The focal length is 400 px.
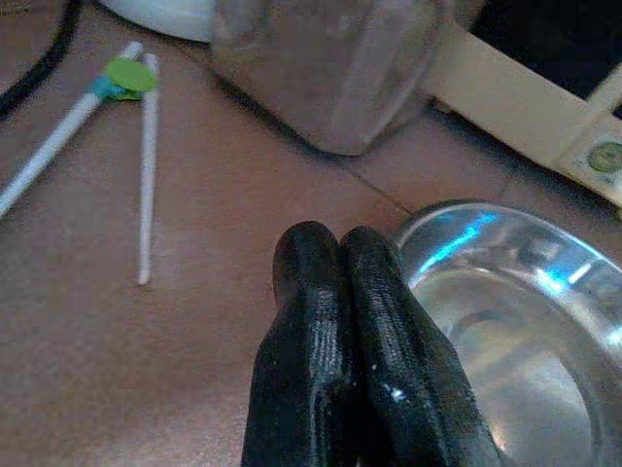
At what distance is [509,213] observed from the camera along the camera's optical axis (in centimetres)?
18.7

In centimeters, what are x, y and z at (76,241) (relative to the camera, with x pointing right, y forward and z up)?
(-8.5, 13.9, -0.3)

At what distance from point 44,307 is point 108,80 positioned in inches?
4.54

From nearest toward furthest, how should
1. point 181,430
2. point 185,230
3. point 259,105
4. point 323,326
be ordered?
1. point 323,326
2. point 181,430
3. point 185,230
4. point 259,105

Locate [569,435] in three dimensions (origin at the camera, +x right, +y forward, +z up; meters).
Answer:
(0.100, 0.154, -0.079)

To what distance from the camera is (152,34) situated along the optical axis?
0.746 ft

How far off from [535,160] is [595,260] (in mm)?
80

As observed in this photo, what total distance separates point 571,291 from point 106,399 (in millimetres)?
204

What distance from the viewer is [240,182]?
0.180 meters

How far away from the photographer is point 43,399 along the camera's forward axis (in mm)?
109

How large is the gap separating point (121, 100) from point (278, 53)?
7.8cm

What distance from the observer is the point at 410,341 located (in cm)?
6.1

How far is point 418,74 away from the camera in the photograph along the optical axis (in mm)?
168

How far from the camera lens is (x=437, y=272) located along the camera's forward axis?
0.186 metres

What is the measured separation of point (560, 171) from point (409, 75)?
134mm

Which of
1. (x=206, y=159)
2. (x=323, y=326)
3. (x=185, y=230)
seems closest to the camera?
(x=323, y=326)

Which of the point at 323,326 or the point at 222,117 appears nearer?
the point at 323,326

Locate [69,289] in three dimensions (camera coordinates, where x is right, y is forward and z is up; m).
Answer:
(-0.081, 0.128, -0.018)

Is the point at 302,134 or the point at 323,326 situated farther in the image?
the point at 302,134

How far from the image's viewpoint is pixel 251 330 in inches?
5.45

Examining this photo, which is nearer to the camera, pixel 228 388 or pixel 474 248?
pixel 228 388

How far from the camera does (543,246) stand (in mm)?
192

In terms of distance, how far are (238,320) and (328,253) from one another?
2.72 inches
